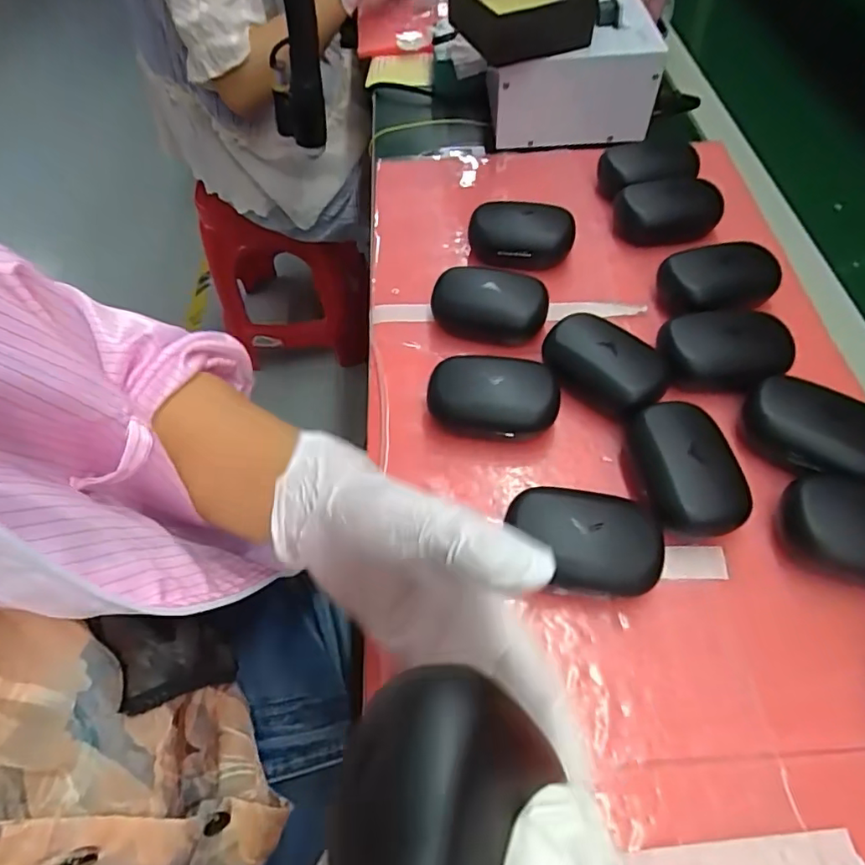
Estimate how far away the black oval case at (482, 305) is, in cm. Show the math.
Edge pixels: (431, 296), (547, 314)
True span ≈ 8.9 cm
Span in the image = √((547 - 431)² + (314 - 296)²) = 117 px
Focal length ≈ 540 px
Distance from the camera = focal length · true span / span in the image = 540 · 8.9 / 117 = 41.1 cm
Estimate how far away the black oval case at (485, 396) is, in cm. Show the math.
Edge pixels: (426, 396), (559, 396)
True span ≈ 9.0 cm
Span in the image = 559 - 426 = 133 px
Distance from the camera = focal length · true span / span in the image = 540 · 9.0 / 133 = 36.5 cm
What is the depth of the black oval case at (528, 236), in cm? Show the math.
Edge pixels: (468, 228), (574, 240)
True span ≈ 8.9 cm
Span in the image = √((574 - 468)² + (240 - 228)²) = 107 px
Distance from the camera = focal length · true span / span in the image = 540 · 8.9 / 107 = 44.9 cm
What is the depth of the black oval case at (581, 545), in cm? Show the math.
Edge pixels: (505, 521), (664, 545)
True span ≈ 9.1 cm
Span in the image = √((664 - 505)² + (545 - 521)²) = 161 px
Distance from the camera = focal length · true span / span in the image = 540 · 9.1 / 161 = 30.5 cm
